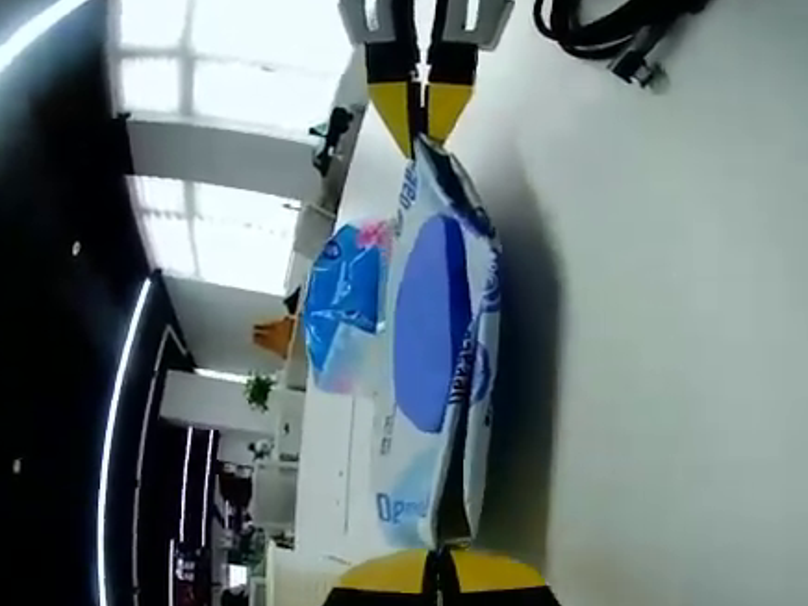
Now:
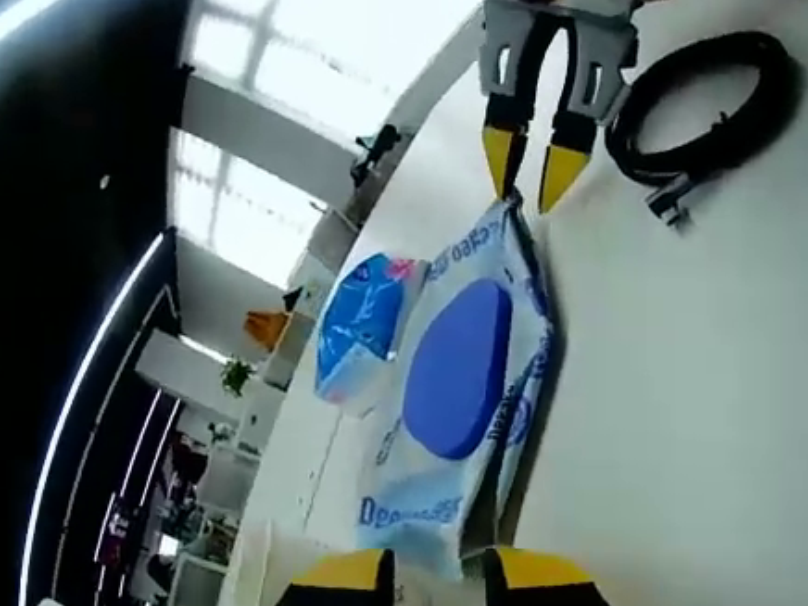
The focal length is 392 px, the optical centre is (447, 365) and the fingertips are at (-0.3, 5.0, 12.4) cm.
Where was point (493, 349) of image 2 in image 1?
[450, 290]
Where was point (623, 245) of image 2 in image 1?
[594, 126]
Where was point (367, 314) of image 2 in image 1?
[345, 290]
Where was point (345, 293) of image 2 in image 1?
[319, 276]
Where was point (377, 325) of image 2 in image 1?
[358, 299]
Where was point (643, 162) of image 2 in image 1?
[588, 35]
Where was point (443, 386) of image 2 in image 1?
[419, 347]
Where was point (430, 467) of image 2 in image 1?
[426, 446]
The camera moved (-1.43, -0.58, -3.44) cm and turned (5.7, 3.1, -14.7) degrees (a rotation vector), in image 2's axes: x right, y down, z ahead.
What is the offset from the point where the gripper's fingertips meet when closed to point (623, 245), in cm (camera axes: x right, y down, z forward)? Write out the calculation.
Match in image 1: (594, 126)
Lens distortion: too large to triangulate
Depth ≈ 17.0 cm
Right of the camera ≈ 8.5 cm
Down from the camera ≈ -5.8 cm
Offset = (right, down, depth) - fingertips = (8.5, -5.8, 17.0) - (-0.3, 5.0, 12.4) = (8.8, -10.8, 4.6) cm
Between the fingers? no
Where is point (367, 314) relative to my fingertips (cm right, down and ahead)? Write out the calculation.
Match in image 1: (345, 290)
Lens distortion: too large to triangulate
Depth ≈ 32.9 cm
Right of the camera = (x - centre x) * depth / focal length = (367 - 447) * 32.9 / 392 = -6.7 cm
Down from the camera = (y - centre y) * depth / focal length = (314 - 365) * 32.9 / 392 = -4.3 cm
Offset = (right, down, depth) - fingertips = (-6.7, -4.3, 32.9) - (-0.3, 5.0, 12.4) = (-6.4, -9.3, 20.5) cm
Between the fingers? no
